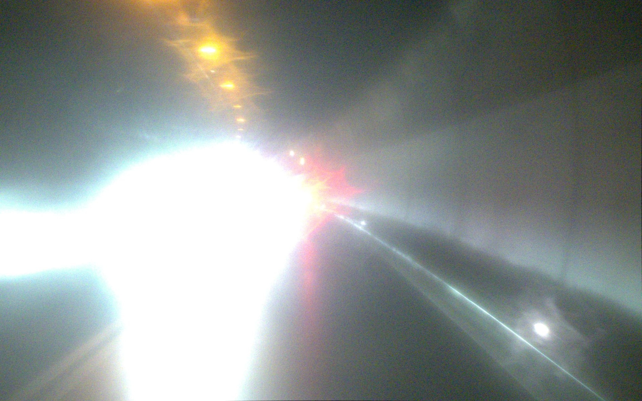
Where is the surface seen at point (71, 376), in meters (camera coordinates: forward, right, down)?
(8.95, -1.93, 1.39)

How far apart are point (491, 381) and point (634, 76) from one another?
4315mm

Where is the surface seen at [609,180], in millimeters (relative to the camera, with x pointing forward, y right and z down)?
(12617, 3199, -178)

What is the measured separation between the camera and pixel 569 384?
814 centimetres

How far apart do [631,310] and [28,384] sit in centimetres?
595

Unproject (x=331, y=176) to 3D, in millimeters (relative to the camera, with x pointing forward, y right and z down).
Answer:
(29621, 337, -508)

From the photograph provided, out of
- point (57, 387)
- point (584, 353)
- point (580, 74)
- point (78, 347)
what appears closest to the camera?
point (57, 387)

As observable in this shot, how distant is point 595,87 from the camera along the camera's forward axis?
524 inches

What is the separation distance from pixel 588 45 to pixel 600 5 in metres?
1.08

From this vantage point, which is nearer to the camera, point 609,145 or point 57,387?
point 57,387

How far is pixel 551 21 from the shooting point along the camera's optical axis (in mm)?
15111

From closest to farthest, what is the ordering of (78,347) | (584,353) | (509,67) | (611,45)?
(584,353) → (78,347) → (611,45) → (509,67)

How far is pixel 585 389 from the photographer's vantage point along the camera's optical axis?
25.2 ft

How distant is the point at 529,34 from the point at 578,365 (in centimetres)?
851

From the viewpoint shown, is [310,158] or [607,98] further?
[310,158]

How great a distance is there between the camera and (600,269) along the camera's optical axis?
12.9 m

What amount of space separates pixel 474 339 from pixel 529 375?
1.75 m

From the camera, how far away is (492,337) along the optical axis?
10956 millimetres

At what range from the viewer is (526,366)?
30.8ft

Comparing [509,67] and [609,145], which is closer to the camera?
[609,145]

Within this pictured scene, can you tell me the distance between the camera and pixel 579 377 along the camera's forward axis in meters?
8.60

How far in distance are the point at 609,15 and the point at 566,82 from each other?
2.71 m

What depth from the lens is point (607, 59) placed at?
12.9m
